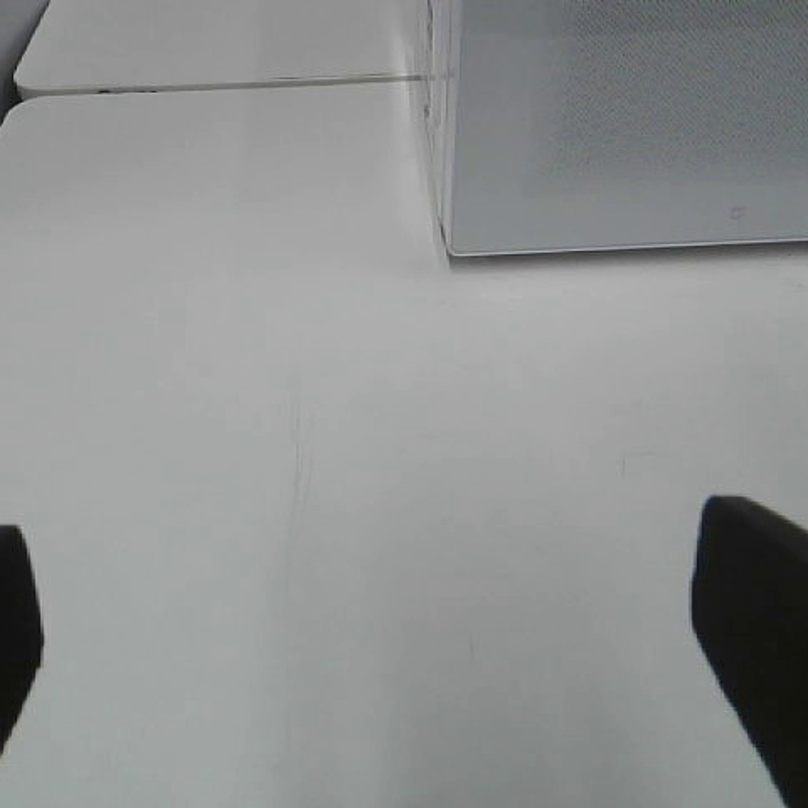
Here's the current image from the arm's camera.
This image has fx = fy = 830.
- fingertip aim correction toward the microwave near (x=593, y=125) (cm): right by 12.8 and up by 3.4
- forward fingertip travel left to the microwave (cm): 37.3
